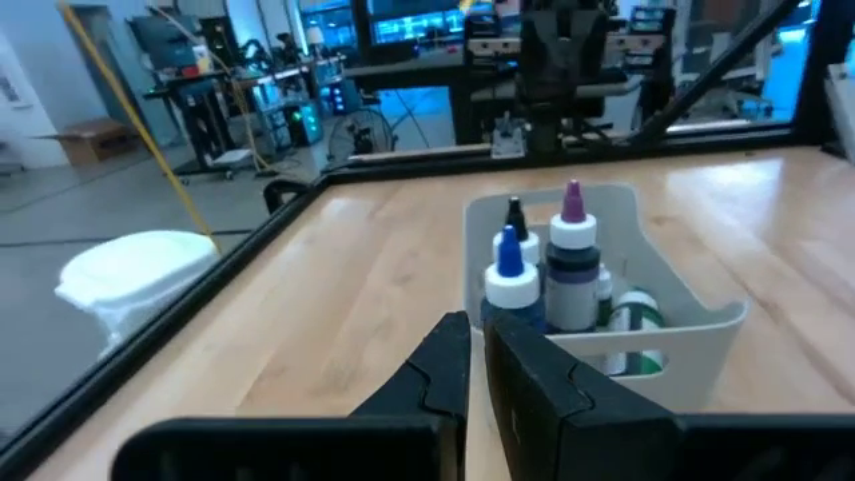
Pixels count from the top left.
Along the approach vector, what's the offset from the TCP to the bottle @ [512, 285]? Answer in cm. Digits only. 10.2
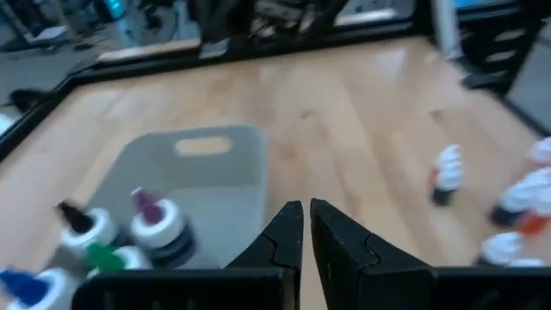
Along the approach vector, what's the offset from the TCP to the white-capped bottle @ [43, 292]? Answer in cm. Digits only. 1.7
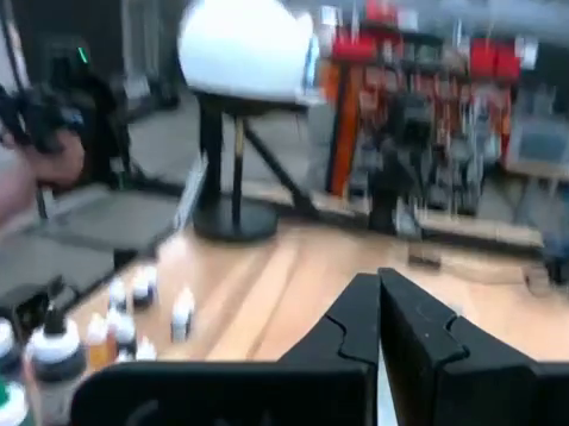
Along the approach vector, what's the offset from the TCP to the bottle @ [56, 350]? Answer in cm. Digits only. 13.7
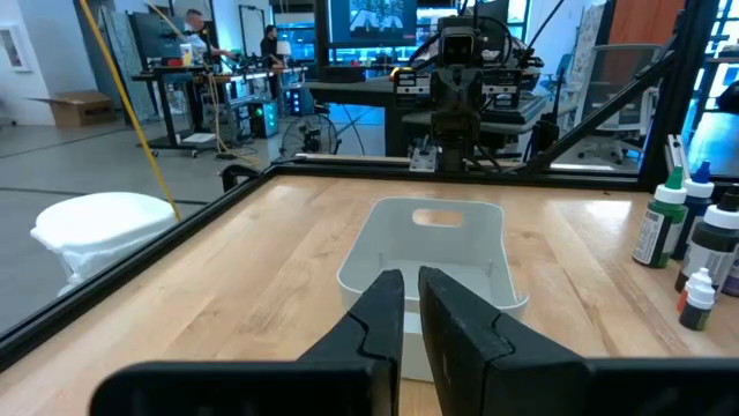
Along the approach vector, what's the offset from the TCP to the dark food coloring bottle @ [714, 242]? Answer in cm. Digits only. 22.8
